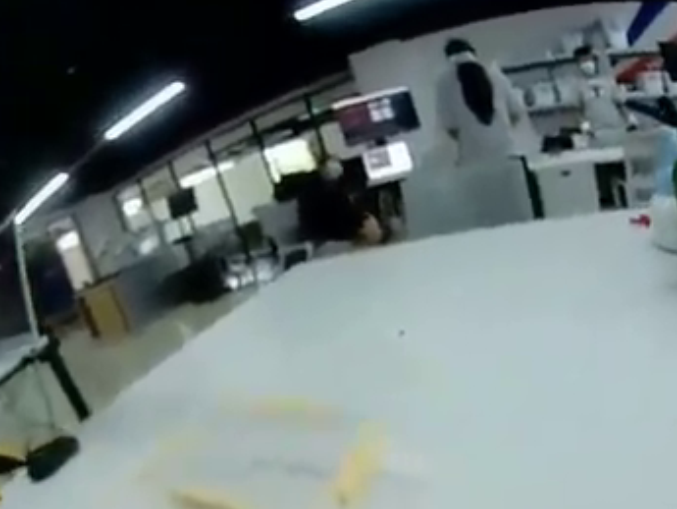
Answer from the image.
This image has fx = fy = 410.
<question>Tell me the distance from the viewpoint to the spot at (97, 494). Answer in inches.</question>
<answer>~14.1 inches</answer>
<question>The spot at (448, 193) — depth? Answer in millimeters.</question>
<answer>~1440 millimeters</answer>
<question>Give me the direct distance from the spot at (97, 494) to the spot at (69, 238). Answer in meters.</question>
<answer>~5.335 meters</answer>
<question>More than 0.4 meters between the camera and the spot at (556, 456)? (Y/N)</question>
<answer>N</answer>
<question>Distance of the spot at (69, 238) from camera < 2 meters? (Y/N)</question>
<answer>N</answer>
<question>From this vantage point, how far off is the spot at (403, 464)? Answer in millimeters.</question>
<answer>~314 millimeters</answer>
